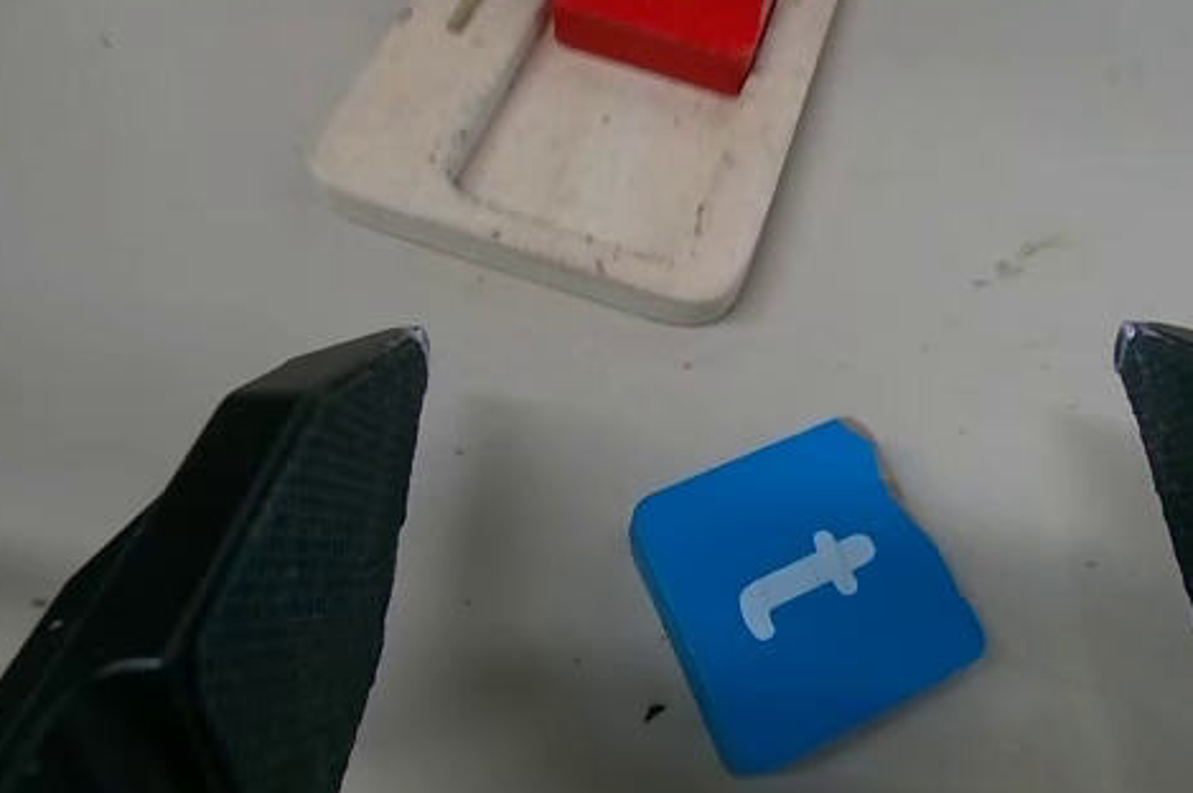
How wide is the blue square tile seen at [810, 608] where the fingers would close on it?
=> 32 millimeters
How far away does the blue square tile seen at [810, 608] sit from the point where this was shot?
=> 112 millimeters
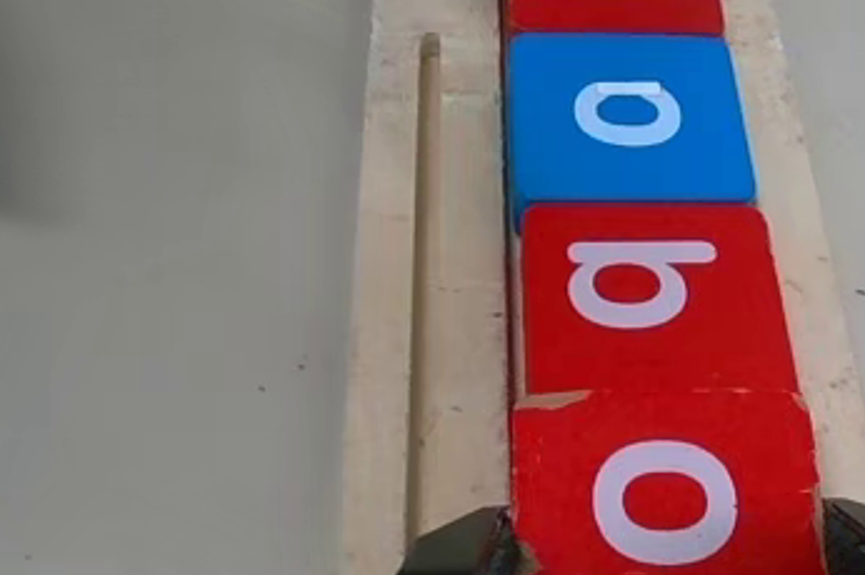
How far away does the blue square tile sit from the point where this was shot?
=> 125 millimeters
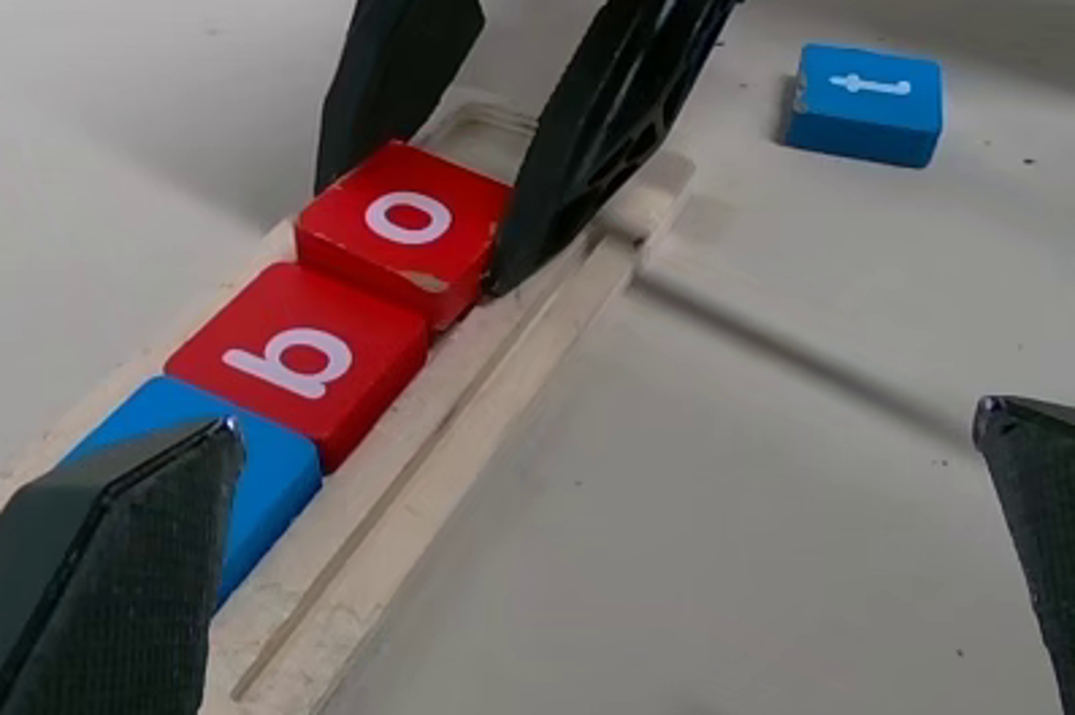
How far away does the red tile seen at [402, 228] sit from the point where this was shot?
=> 182 millimeters
